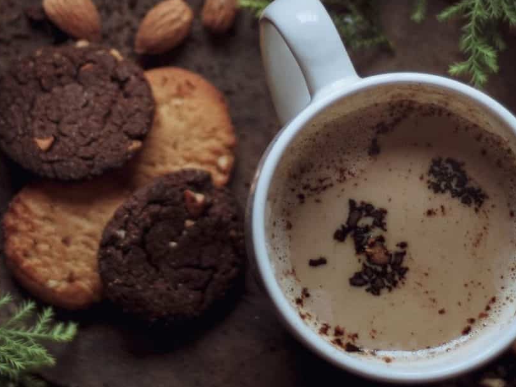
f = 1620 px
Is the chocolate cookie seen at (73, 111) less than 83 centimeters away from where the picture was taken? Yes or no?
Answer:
Yes
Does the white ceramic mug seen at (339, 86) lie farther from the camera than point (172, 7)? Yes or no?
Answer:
No
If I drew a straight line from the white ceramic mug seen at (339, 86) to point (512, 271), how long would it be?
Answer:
80 millimeters
